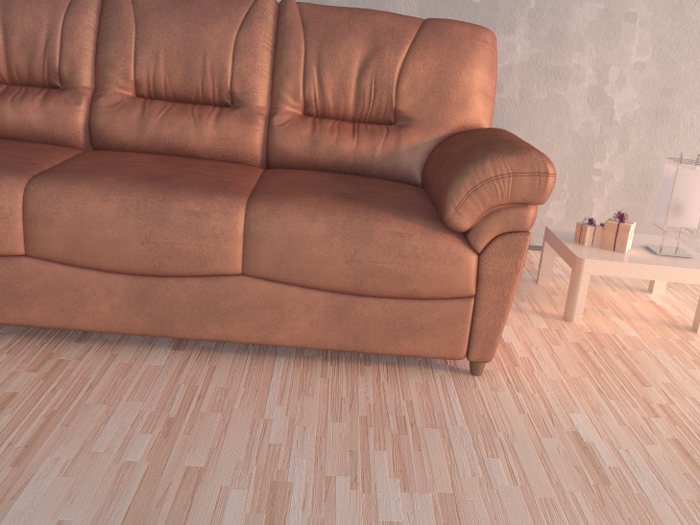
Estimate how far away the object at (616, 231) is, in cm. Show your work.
Edges: (622, 211), (614, 251)
Actual size ≈ 15.1 cm
Size in pixels = sqrt((622 - 614)^2 + (251 - 211)^2) = 41 px
Focal length ≈ 850 px
Depth = focal length * actual size / size in pixels = 850 * 15.1 / 41 = 313.0 cm
